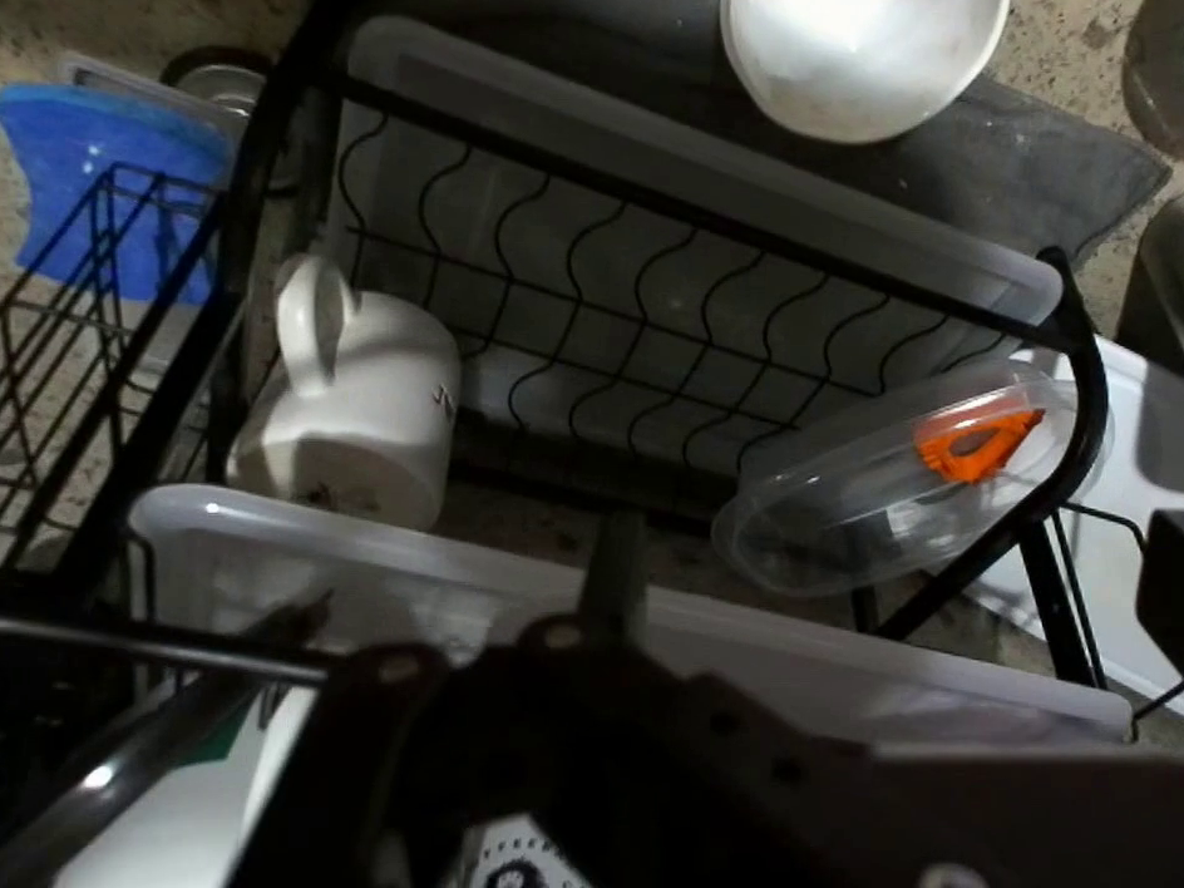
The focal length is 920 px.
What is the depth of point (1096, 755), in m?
0.096
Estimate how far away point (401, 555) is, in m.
0.286
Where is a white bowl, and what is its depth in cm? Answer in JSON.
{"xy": [857, 55], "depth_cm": 37.8}
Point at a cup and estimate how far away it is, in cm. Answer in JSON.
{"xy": [344, 438], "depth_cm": 41.6}
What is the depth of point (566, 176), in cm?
41.1
